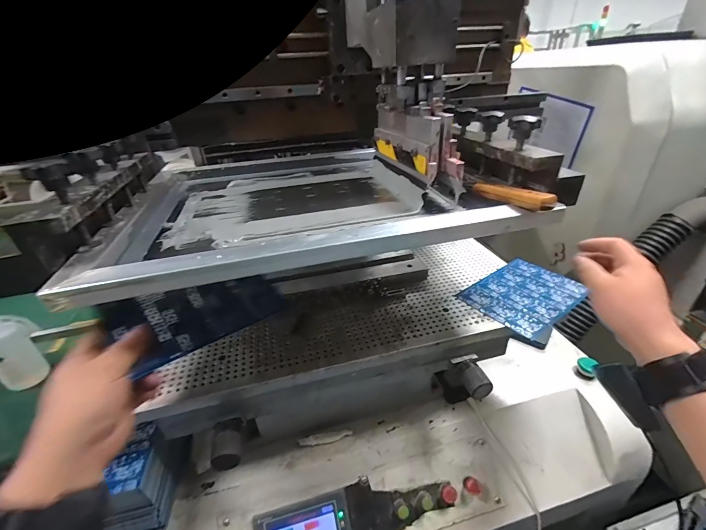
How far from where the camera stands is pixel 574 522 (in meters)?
0.63

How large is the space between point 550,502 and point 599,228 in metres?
0.69

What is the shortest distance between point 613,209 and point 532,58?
54.5 centimetres

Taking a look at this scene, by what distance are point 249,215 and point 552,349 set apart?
0.66 meters

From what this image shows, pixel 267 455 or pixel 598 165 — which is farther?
pixel 598 165

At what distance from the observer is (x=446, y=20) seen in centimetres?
37.4

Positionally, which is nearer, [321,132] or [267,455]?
[267,455]

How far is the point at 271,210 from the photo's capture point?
0.46 meters

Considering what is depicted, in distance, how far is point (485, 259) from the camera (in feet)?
2.10

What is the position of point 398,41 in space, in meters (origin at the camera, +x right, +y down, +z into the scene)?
(0.053, -0.262, 0.375)

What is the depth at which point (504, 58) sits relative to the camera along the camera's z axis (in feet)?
2.28

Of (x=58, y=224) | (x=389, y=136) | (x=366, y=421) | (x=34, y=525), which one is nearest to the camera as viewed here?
(x=34, y=525)

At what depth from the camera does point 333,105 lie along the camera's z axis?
2.144 feet

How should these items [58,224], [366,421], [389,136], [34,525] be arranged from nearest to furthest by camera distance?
[34,525] < [58,224] < [389,136] < [366,421]

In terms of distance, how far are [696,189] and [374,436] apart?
39.69 inches

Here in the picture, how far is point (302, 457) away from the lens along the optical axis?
511mm

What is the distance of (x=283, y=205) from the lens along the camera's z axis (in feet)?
1.54

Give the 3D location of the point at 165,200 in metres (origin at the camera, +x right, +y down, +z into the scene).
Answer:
(-0.306, -0.106, 0.522)

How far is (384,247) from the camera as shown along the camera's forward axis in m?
0.34

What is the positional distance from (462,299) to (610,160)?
62.0 cm

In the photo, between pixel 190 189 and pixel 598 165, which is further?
pixel 598 165

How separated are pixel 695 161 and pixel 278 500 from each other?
1159mm

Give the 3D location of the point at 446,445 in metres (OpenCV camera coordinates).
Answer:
(0.157, 0.302, 0.538)
